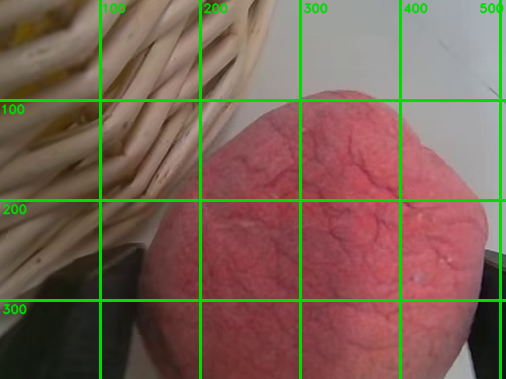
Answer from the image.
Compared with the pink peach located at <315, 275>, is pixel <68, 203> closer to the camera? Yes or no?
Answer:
No.
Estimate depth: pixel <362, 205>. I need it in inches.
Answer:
3.0
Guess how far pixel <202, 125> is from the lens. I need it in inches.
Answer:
4.5
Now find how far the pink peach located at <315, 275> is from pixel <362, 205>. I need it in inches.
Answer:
0.5
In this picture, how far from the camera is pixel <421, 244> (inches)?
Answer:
3.0
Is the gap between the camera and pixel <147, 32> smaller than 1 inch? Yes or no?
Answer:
No.
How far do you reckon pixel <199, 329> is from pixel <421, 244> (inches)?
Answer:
1.3
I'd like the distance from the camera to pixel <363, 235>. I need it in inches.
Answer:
2.9
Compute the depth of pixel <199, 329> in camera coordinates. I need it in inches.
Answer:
3.0
